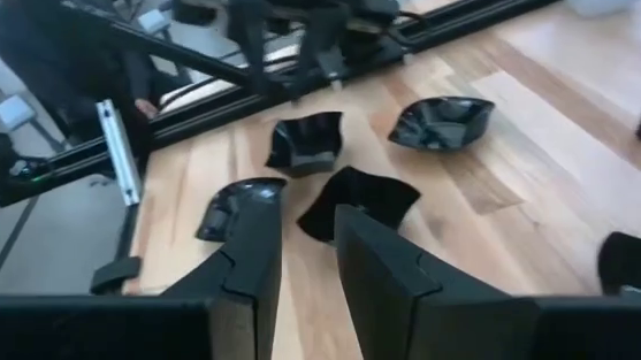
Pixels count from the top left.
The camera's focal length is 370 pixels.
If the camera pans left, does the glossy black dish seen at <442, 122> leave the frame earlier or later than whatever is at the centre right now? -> earlier
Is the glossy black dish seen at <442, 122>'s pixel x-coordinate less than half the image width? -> no
